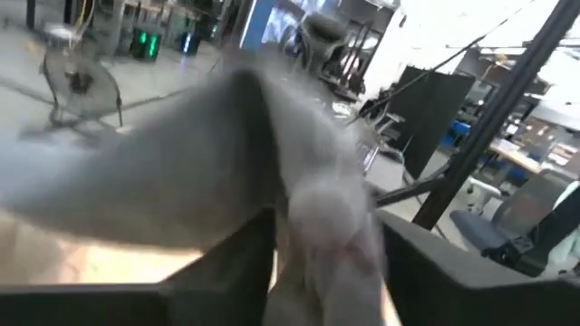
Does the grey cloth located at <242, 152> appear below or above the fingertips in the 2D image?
Above
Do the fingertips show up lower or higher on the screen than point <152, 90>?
Lower
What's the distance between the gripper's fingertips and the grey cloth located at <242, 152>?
Roughly 0.038m
